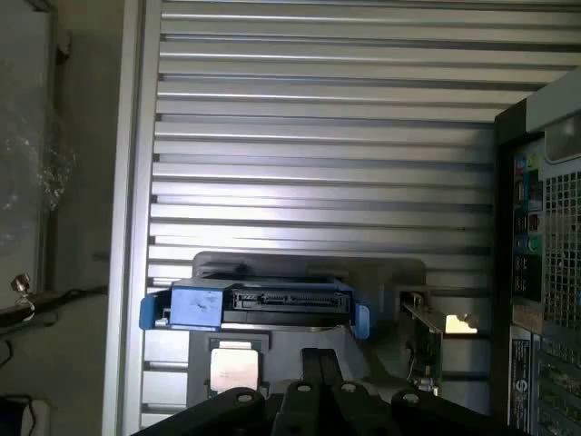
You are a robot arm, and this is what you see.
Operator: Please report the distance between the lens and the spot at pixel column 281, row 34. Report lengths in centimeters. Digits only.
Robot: 34.9
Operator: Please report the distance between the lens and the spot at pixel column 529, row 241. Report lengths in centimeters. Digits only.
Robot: 29.6
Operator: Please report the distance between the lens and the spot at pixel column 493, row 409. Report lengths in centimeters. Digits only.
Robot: 31.4
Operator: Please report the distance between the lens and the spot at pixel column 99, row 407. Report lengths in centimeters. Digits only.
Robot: 117.5
